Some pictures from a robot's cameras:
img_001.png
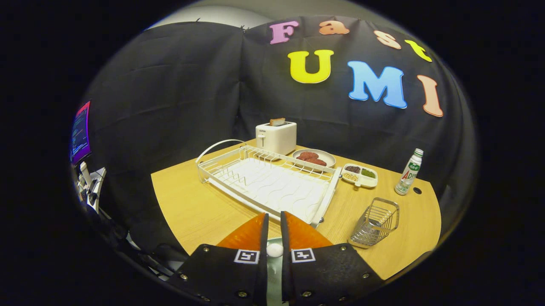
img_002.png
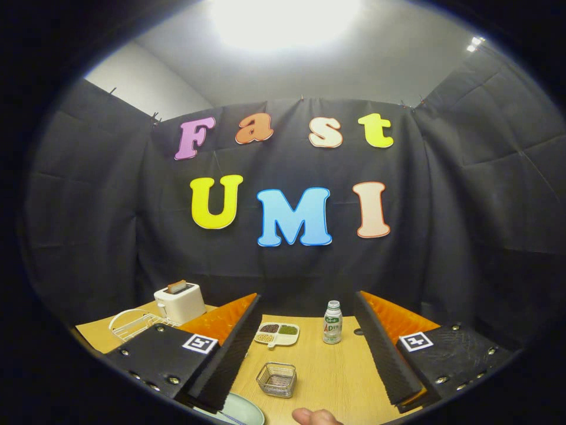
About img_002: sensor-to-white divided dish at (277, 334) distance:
58.0 cm
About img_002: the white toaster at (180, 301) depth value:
59.4 cm
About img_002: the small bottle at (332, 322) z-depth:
49.1 cm
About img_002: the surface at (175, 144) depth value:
102.4 cm
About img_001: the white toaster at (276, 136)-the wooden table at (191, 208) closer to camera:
the wooden table
